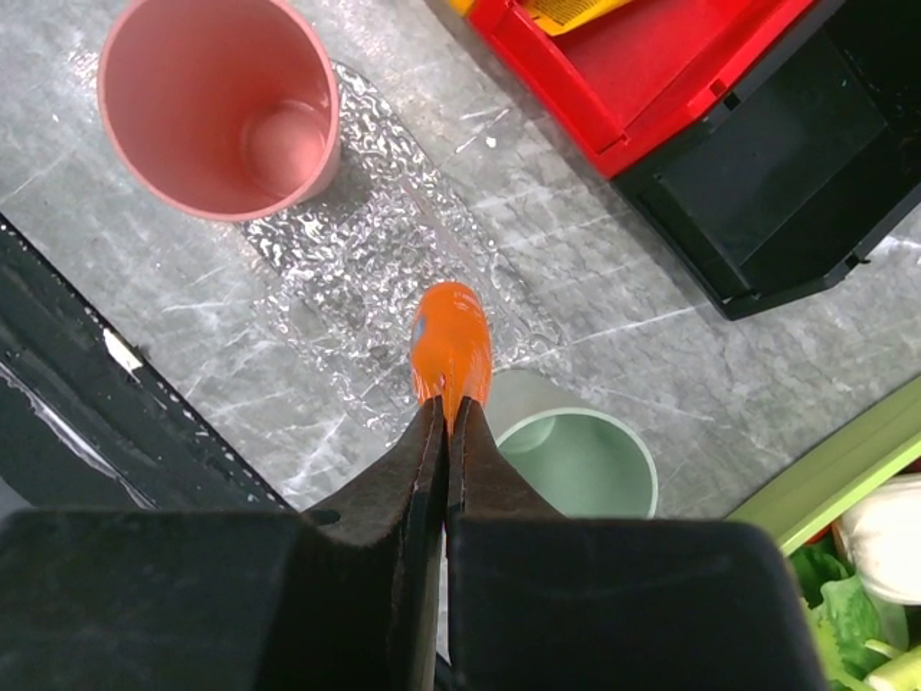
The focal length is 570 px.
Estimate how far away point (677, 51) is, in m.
0.347
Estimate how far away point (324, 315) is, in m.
0.360
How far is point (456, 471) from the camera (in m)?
0.095
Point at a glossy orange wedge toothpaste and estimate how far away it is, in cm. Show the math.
Position in the image: (449, 346)
Opposite edges: (410, 358), (491, 358)
Size in the image = 491 - 410 = 81 px
Actual size: about 2.5 cm
Distance from the camera = focal length * actual size / size in the image = 570 * 2.5 / 81 = 17.6 cm
